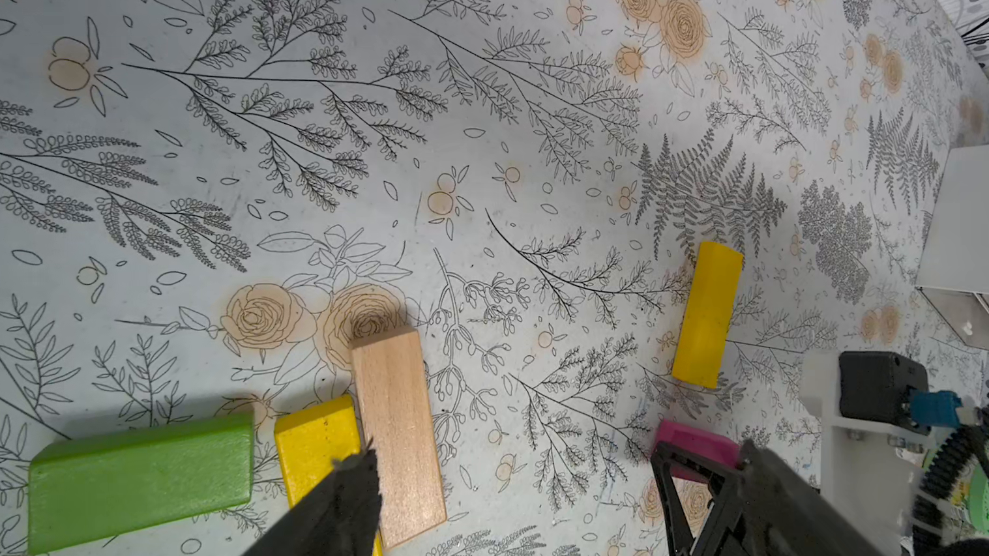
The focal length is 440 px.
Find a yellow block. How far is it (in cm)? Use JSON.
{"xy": [720, 263], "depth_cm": 30.3}
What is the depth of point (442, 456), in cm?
22.6
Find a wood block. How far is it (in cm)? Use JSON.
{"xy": [389, 374], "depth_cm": 20.0}
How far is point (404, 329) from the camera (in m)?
0.206
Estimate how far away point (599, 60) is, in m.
0.269
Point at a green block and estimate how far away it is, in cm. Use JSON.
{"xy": [115, 483], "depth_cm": 15.6}
